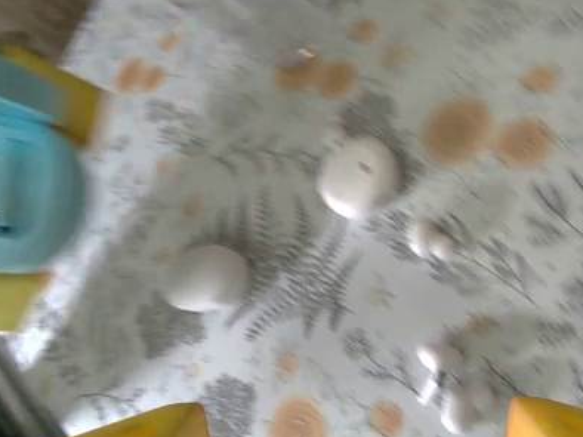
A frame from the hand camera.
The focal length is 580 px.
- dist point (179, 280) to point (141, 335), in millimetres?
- Straight line: 76 mm.
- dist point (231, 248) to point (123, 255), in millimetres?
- Straight line: 119 mm.
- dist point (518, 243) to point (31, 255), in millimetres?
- Straight line: 222 mm.
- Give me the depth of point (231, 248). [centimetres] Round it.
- I'd estimate 41 cm.
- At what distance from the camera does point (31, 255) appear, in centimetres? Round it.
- I'd estimate 15 cm.
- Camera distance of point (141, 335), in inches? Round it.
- I'd estimate 17 in.
